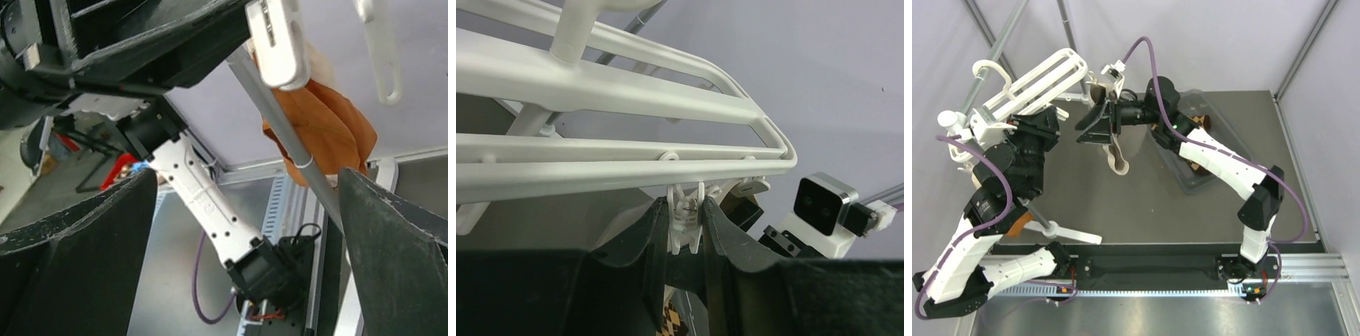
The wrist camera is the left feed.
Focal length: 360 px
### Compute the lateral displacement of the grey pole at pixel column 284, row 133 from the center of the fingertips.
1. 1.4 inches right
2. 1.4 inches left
1

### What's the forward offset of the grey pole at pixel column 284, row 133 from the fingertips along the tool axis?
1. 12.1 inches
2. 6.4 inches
2

